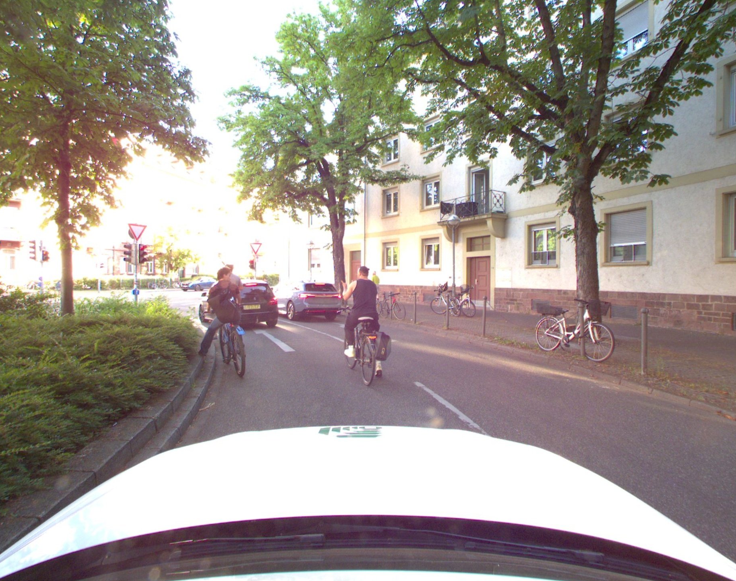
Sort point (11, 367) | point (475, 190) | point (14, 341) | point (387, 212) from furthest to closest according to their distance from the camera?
point (387, 212)
point (475, 190)
point (14, 341)
point (11, 367)

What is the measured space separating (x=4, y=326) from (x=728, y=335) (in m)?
13.9

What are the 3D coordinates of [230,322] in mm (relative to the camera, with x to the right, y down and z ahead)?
(-2306, 530, 6421)

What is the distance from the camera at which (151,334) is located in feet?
16.6

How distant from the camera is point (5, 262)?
1321 inches

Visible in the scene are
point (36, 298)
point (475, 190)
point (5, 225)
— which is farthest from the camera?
point (5, 225)

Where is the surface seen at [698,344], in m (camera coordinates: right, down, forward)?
(6.99, 1.12, 8.74)

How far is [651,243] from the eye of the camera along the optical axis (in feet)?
37.2

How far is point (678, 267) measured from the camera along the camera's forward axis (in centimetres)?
1079

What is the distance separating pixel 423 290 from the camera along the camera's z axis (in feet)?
66.8

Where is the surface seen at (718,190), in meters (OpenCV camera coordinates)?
(8.45, -2.41, 9.88)

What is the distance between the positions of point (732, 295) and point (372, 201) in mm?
16832

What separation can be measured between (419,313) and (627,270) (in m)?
6.92

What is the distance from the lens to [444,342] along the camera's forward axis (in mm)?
9601

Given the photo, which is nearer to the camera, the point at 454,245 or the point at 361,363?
the point at 361,363

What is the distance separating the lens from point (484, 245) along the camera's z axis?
18.7 meters

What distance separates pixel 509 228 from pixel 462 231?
8.38ft

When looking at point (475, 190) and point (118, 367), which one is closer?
point (118, 367)

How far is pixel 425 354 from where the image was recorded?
804cm

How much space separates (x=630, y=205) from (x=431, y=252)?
9916mm

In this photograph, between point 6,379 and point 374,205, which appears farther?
point 374,205

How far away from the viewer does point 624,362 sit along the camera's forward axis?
7.11m

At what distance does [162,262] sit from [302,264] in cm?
2867
